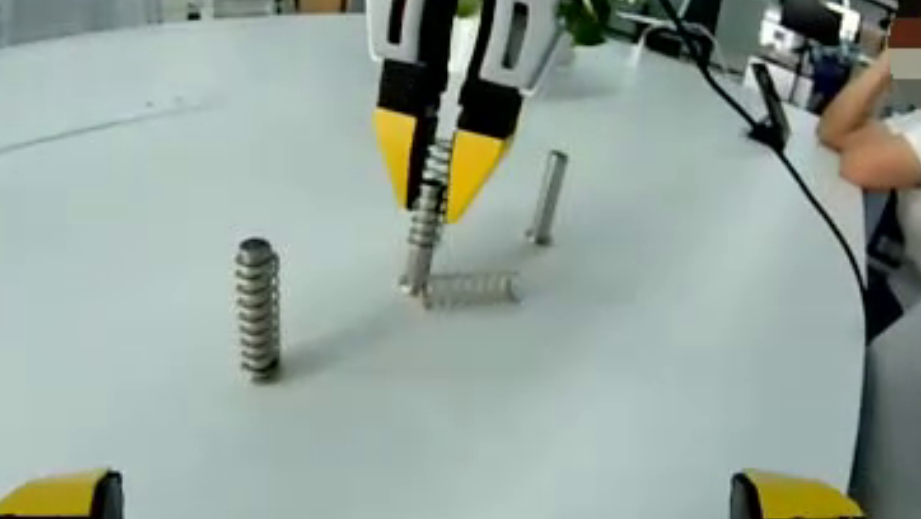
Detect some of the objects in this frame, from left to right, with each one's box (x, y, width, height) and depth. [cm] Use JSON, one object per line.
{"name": "metal pin", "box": [402, 181, 43, 117], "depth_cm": 24.6}
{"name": "metal pin", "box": [527, 150, 40, 97], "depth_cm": 32.4}

